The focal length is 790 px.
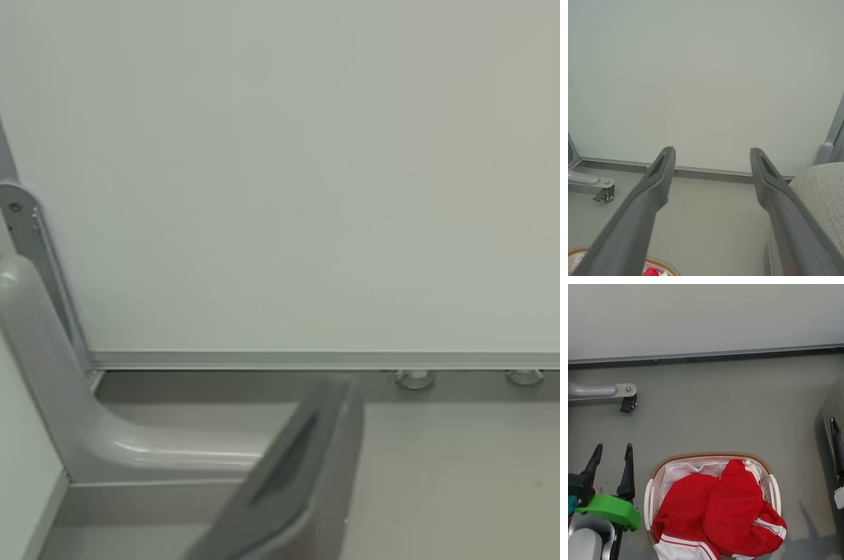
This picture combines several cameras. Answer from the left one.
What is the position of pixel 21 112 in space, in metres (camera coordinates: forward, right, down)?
(0.603, -0.168, -0.112)

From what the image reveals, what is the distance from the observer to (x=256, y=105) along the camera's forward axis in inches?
22.65

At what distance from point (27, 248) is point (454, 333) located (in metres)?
0.338

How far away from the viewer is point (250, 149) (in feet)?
1.948

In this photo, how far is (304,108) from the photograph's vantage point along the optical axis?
571 millimetres

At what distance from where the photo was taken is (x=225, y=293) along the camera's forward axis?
669 millimetres

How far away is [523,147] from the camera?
56.2 centimetres

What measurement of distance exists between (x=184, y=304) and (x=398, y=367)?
18.6 centimetres

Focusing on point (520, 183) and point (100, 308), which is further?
point (100, 308)

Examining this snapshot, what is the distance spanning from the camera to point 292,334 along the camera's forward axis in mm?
687

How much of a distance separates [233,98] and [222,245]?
120mm

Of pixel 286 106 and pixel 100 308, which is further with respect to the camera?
pixel 100 308

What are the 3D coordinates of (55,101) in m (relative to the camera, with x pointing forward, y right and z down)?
(0.595, -0.144, -0.119)

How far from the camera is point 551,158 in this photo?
563 millimetres

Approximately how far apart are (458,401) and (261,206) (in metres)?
0.274

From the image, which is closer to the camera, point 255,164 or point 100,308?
point 255,164

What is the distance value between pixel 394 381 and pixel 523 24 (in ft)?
1.221

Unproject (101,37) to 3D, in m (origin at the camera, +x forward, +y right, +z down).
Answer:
(0.566, -0.109, -0.156)

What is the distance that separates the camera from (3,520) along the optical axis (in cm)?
52.6

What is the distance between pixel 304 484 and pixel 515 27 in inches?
19.48

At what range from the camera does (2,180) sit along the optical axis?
0.631m
